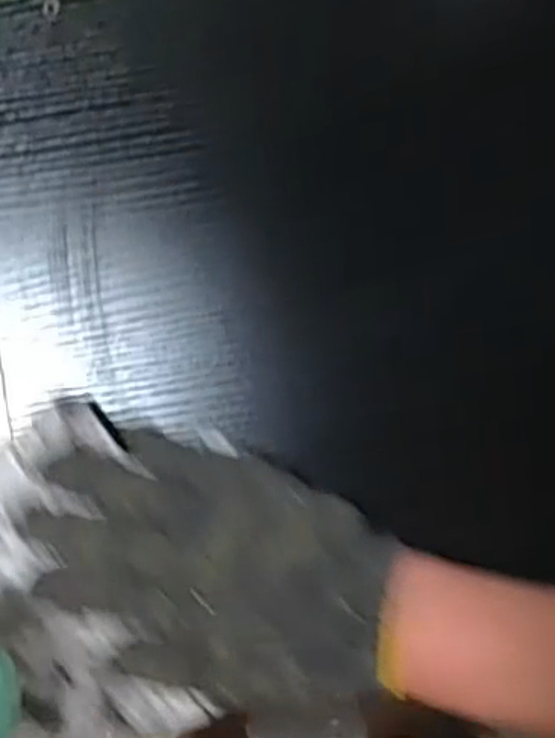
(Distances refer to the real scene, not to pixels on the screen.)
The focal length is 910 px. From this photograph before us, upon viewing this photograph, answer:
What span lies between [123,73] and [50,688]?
0.284 meters

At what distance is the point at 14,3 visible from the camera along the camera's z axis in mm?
433

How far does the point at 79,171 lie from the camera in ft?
1.402

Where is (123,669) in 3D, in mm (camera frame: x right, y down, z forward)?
(-68, 135, 392)

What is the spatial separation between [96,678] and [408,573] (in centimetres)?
14.8

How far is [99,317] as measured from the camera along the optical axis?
0.427m

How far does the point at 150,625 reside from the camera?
37.2 centimetres

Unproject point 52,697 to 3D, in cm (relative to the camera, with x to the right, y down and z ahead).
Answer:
(-10.3, 15.2, 39.5)

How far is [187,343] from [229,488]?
0.088 meters

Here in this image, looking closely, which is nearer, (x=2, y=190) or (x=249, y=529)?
(x=249, y=529)

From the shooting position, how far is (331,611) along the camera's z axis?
366 mm

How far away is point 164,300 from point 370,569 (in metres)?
0.155

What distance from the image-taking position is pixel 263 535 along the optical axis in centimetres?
36.6

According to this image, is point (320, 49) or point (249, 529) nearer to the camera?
point (249, 529)

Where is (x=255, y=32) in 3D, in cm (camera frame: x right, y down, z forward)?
(-1.8, -20.7, 61.4)

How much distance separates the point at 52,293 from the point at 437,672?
0.777 ft

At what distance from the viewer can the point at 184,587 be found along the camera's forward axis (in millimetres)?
362

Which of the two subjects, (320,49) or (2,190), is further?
(320,49)

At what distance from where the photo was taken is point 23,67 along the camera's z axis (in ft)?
1.411

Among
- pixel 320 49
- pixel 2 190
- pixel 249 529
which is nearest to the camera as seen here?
pixel 249 529

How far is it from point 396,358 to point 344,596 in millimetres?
360

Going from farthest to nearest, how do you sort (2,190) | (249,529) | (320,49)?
1. (320,49)
2. (2,190)
3. (249,529)

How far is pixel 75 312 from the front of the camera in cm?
42.5
